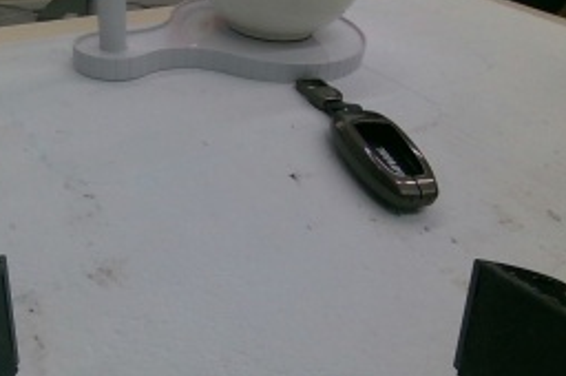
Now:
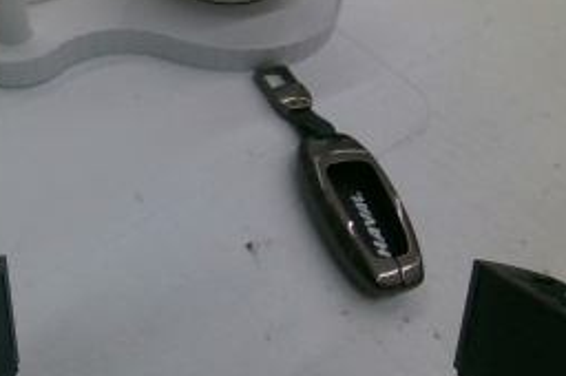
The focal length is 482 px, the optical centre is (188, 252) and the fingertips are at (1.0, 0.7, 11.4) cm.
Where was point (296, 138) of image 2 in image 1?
[329, 120]
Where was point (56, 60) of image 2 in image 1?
[144, 64]
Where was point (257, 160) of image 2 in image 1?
[298, 130]
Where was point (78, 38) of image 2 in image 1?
[161, 51]
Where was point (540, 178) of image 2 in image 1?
[541, 157]
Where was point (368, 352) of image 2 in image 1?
[394, 244]
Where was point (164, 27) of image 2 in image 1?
[226, 49]
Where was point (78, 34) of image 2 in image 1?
[162, 48]
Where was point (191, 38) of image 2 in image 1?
[247, 55]
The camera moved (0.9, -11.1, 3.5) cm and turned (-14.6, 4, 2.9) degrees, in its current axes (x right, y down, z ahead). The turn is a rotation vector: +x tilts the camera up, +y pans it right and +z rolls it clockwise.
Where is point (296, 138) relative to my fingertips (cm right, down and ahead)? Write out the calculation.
Match in image 1: (329, 120)
Lens distortion: small
With the camera's turn undone = (329, 120) rotated by (14.6, -4, -2.9) degrees = (296, -28)
Parallax in y = -28 − 138 = -166 px
Pixels from centre = -28 − 252 = -280 px
Depth = (focal length × move down − pixels from centre × move ahead) ÷ parallax = (482 × (-11.1) − (-280) × 3.5) ÷ (-166) = (-5350.2 − (-980)) ÷ (-166) = -4370.2 ÷ (-166) = 26.3 cm
Right of the camera = (x − centre x) × depth ÷ focal length = (296 − 188) × 26.3 ÷ 482 = 5.9 cm
Down from the camera = (y − centre y) × depth ÷ focal length = (138 − 252) × 26.3 ÷ 482 = -6.2 cm
Offset = (right, down, depth) − fingertips = (5.9, -6.2, 26.3) − (1.0, 0.7, 11.4) = (4.9, -6.9, 14.9) cm
Between the fingers? no
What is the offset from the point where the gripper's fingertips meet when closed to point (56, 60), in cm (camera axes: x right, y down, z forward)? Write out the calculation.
Match in image 1: (144, 64)
Lens distortion: small
With the camera's turn undone = (144, 64) rotated by (14.6, -4, -2.9) degrees = (86, -96)
Parallax in y = -96 − 60 = -156 px
Pixels from centre = -96 − 252 = -348 px
Depth = (focal length × move down − pixels from centre × move ahead) ÷ parallax = (482 × (-11.1) − (-348) × 3.5) ÷ (-156) = (-5350.2 − (-1218)) ÷ (-156) = -4132.2 ÷ (-156) = 26.5 cm
Right of the camera = (x − centre x) × depth ÷ focal length = (56 − 188) × 26.5 ÷ 482 = -7.3 cm
Down from the camera = (y − centre y) × depth ÷ focal length = (60 − 252) × 26.5 ÷ 482 = -10.6 cm
Offset = (right, down, depth) − fingertips = (-7.3, -10.6, 26.5) − (1.0, 0.7, 11.4) = (-8.3, -11.3, 15.1) cm
Between the fingers? no
